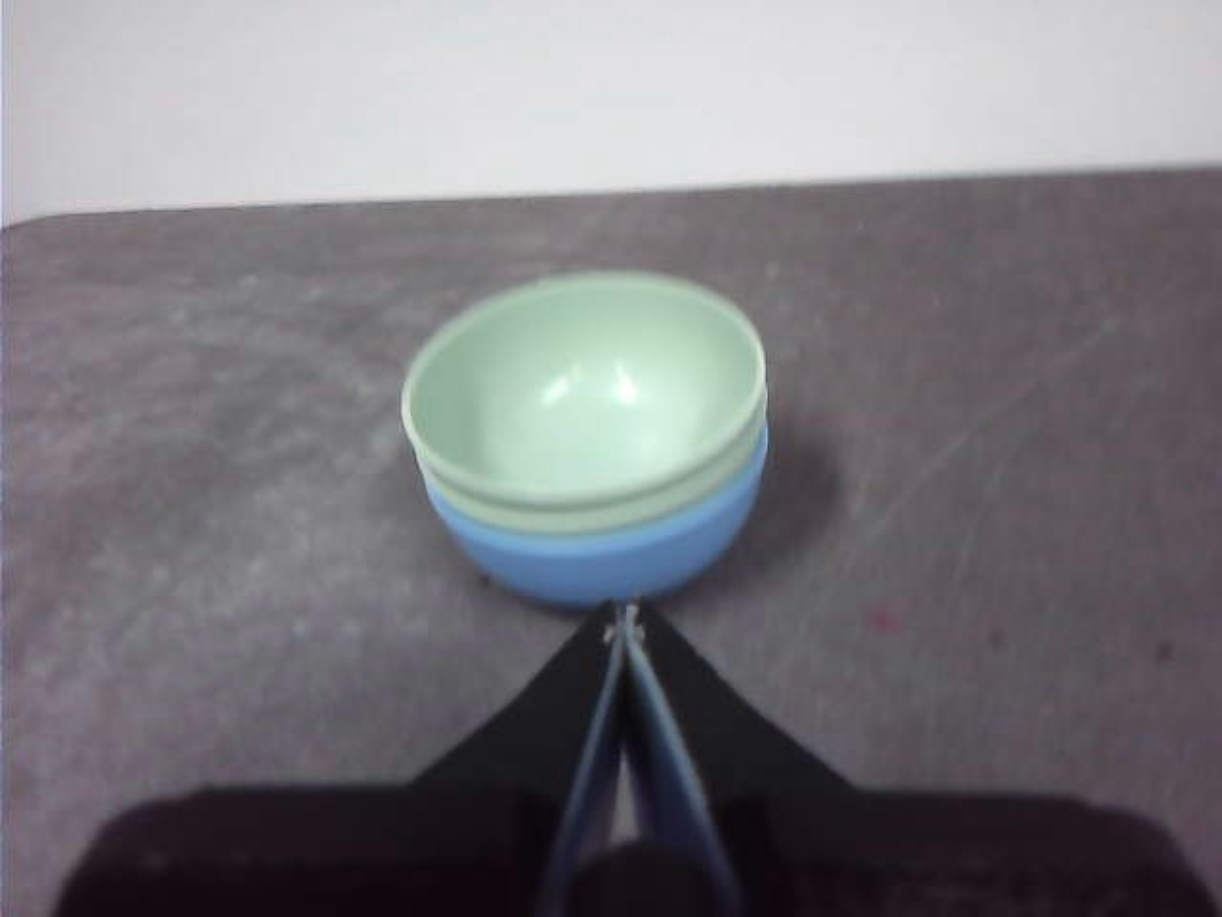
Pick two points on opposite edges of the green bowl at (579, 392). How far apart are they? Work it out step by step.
Actual span ≈ 12.9 cm
Edges: (403, 398), (764, 398)
Span in the image = 764 − 403 = 361 px
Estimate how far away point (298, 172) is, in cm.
84.1
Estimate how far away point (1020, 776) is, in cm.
25.9
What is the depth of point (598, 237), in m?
0.69
